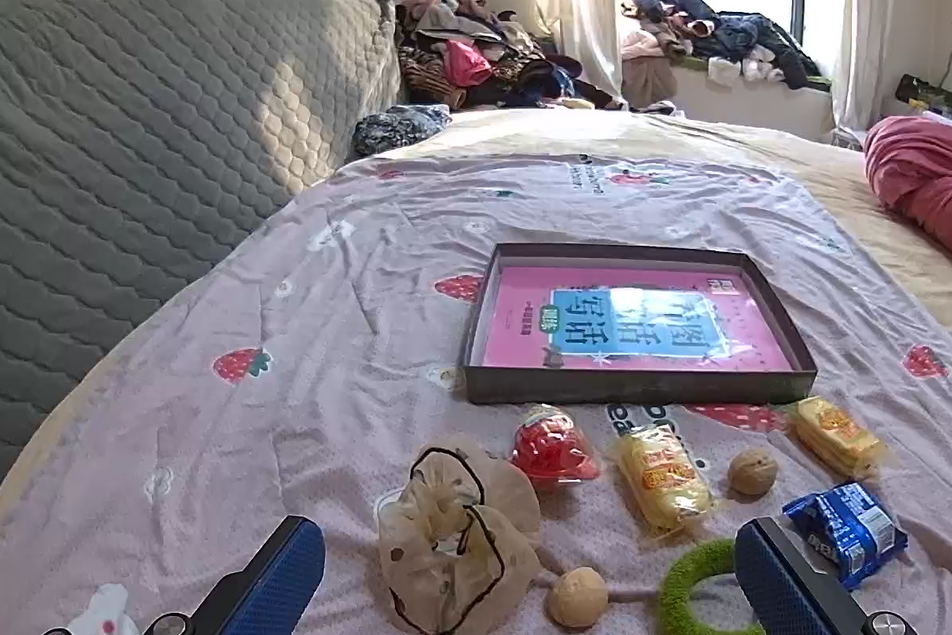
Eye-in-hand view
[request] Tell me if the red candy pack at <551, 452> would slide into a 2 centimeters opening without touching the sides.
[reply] No
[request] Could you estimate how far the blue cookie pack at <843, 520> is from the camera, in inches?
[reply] Roughly 10.0 inches from the viewpoint.
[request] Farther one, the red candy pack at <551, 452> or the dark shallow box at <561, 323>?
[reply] The dark shallow box is the farther one.
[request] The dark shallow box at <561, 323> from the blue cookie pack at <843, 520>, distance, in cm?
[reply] Estimated: 31.5 centimeters.
